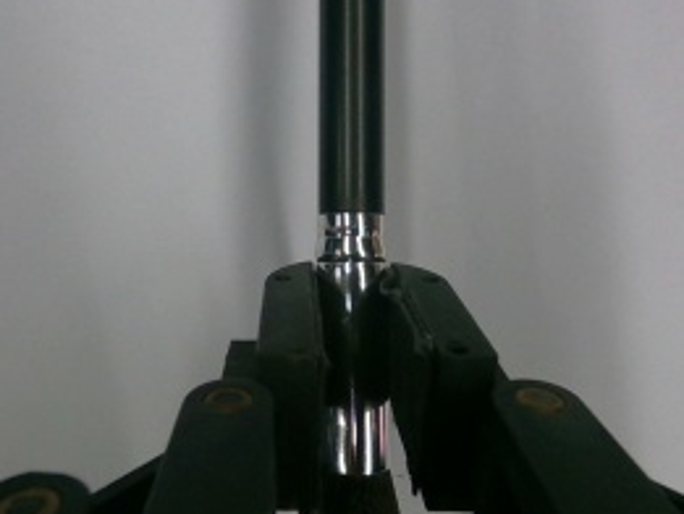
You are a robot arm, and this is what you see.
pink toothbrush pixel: Pink toothbrush not found
point (140,258) z distance from camera: 0.134 metres
camera depth of the black-handled brush: 0.086 metres
